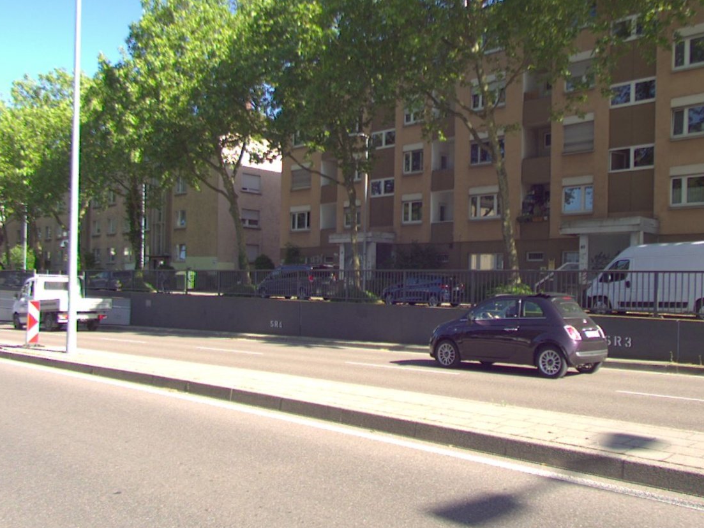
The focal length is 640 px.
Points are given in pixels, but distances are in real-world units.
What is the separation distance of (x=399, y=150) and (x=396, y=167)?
38.2 inches

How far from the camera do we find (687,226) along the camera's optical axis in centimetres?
2482

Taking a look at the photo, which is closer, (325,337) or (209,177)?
(325,337)

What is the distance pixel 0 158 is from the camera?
169 ft

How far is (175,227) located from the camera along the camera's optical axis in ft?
179

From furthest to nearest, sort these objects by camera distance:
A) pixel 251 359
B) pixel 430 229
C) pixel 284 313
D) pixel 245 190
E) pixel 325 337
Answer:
1. pixel 245 190
2. pixel 430 229
3. pixel 284 313
4. pixel 325 337
5. pixel 251 359

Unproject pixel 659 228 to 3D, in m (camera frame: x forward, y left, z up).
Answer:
(25.58, -12.75, 1.44)

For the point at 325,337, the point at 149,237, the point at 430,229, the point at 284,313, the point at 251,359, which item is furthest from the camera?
the point at 149,237

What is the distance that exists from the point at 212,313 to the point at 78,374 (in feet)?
44.3

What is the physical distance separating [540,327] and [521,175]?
2070 centimetres

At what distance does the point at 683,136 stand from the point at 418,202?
46.5 ft

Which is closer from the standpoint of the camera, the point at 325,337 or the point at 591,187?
the point at 325,337

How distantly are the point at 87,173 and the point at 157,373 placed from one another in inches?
1381

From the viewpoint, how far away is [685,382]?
10.9 metres

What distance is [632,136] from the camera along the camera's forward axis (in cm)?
2671

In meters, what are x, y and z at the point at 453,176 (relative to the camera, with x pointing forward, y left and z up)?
(33.56, -5.40, 4.51)

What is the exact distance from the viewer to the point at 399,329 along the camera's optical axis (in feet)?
58.9

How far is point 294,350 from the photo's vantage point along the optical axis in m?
18.3

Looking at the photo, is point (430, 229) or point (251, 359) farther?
point (430, 229)

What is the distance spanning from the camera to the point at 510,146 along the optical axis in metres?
31.0

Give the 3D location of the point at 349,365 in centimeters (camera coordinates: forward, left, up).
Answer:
(1338, 3, -208)

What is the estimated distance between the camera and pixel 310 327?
20.7 metres

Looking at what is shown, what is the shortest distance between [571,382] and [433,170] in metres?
25.2
